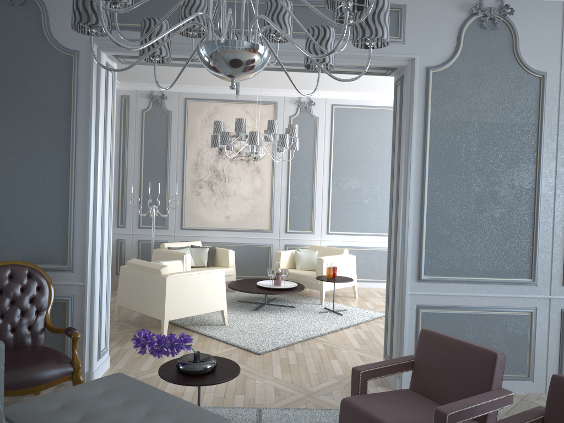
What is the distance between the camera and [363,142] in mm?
6914

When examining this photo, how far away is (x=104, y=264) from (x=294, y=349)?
1717 mm

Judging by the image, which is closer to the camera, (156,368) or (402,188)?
(402,188)

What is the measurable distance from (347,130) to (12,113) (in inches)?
182

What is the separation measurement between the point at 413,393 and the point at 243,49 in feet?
6.15

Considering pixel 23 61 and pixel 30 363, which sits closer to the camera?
pixel 30 363

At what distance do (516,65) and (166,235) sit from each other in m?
4.97

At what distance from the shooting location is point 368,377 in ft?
7.79

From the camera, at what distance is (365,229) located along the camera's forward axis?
694 cm

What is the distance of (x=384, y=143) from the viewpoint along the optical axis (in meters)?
6.93

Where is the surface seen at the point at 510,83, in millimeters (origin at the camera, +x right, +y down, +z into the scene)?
(1540, -804, 3286)

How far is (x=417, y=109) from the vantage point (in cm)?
327

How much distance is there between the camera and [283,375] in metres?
3.50

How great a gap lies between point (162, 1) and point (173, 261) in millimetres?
2730

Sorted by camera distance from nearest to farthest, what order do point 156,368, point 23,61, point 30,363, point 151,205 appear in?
1. point 30,363
2. point 23,61
3. point 156,368
4. point 151,205

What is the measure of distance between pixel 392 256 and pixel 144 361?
6.58 feet

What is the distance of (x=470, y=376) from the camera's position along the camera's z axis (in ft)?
7.37

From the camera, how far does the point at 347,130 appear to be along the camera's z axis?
691 cm

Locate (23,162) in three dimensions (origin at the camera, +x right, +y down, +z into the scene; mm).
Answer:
(-1679, -262, 3178)

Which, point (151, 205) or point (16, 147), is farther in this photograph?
point (151, 205)

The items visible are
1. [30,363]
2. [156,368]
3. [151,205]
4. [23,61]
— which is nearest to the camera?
[30,363]

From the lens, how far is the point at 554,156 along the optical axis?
3308 mm

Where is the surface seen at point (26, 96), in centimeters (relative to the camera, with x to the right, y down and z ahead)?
(-166, -69, 317)
